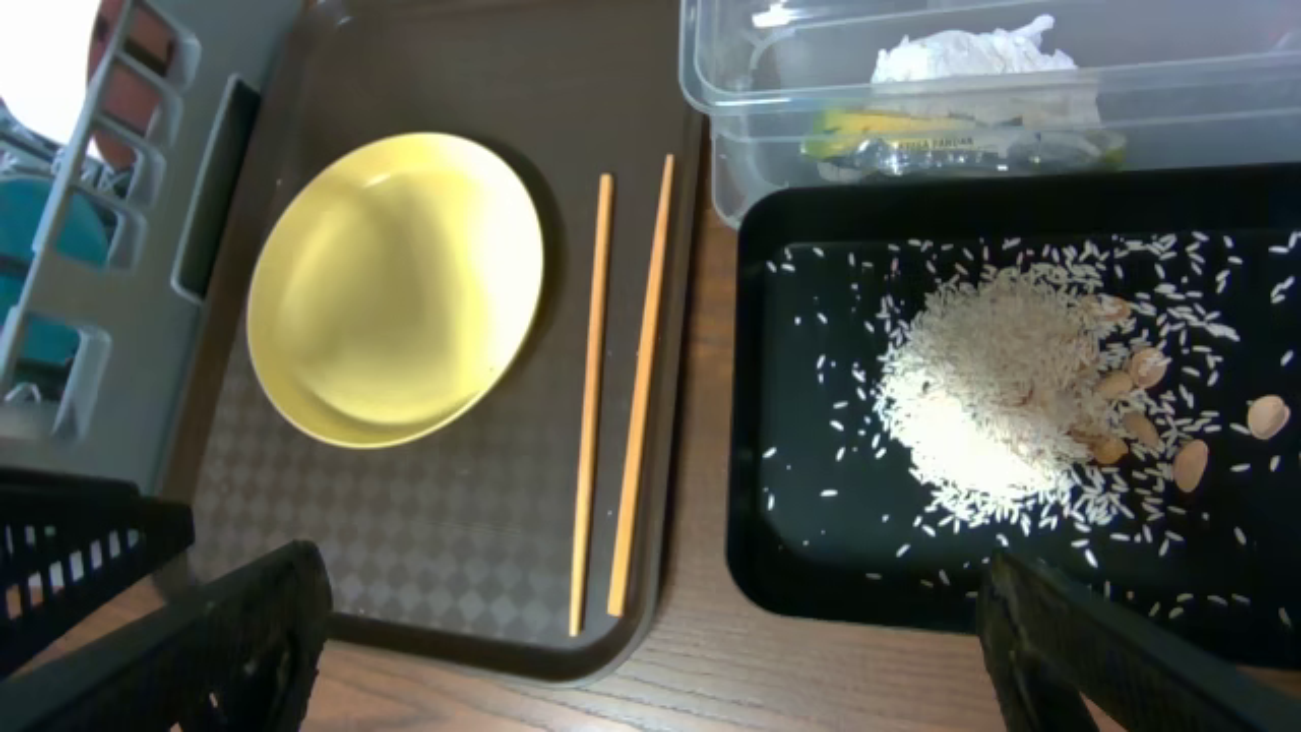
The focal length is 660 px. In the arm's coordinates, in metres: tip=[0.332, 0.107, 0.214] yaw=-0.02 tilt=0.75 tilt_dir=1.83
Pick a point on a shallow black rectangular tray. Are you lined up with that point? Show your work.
Shallow black rectangular tray: at (810, 545)
Spot straight below the gripper: (765, 576)
Error right in the image ≈ 0.020 m
Error up in the image ≈ 0.013 m
Image right, in the arm's axes = (cos(yaw), sin(yaw)) = (cos(-0.02), sin(-0.02)) = (1.000, -0.020)
Image up, in the arm's axes = (-sin(yaw), cos(yaw)) = (0.020, 1.000)
Move = error right × image right + error up × image up = 0.020 × (1.000, -0.020) + 0.013 × (0.020, 1.000) = (0.020, 0.013) m
New position = tip + move = (0.332, 0.107) + (0.020, 0.013) = (0.352, 0.120) m
Length of the move = √(0.020² + 0.013²) = 0.024 m
Lined up (within 0.02 m)? 0.024 ≥ 0.02, so no
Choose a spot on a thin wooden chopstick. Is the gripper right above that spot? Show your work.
Thin wooden chopstick: at (631, 491)
Spot straight below the gripper: (765, 576)
Error right in the image ≈ -0.062 m
Error up in the image ≈ 0.039 m
Image right, in the arm's axes = (cos(yaw), sin(yaw)) = (cos(-0.02), sin(-0.02)) = (1.000, -0.020)
Image up, in the arm's axes = (-sin(yaw), cos(yaw)) = (0.020, 1.000)
Move = error right × image right + error up × image up = -0.062 × (1.000, -0.020) + 0.039 × (0.020, 1.000) = (-0.061, 0.040) m
New position = tip + move = (0.332, 0.107) + (-0.061, 0.040) = (0.271, 0.147) m
Length of the move = √((-0.061)² + 0.040²) = 0.073 m
Lined up (within 0.02 m)? 0.073 ≥ 0.02, so no
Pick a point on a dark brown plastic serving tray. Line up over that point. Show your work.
Dark brown plastic serving tray: at (436, 517)
Spot straight below the gripper: (765, 576)
Error right in the image ≈ -0.170 m
Error up in the image ≈ 0.028 m
Image right, in the arm's axes = (cos(yaw), sin(yaw)) = (cos(-0.02), sin(-0.02)) = (1.000, -0.020)
Image up, in the arm's axes = (-sin(yaw), cos(yaw)) = (0.020, 1.000)
Move = error right × image right + error up × image up = -0.170 × (1.000, -0.020) + 0.028 × (0.020, 1.000) = (-0.169, 0.031) m
New position = tip + move = (0.332, 0.107) + (-0.169, 0.031) = (0.163, 0.138) m
Length of the move = √((-0.169)² + 0.031²) = 0.172 m
Lined up already (within 0.02 m)? 0.172 ≥ 0.02, so no
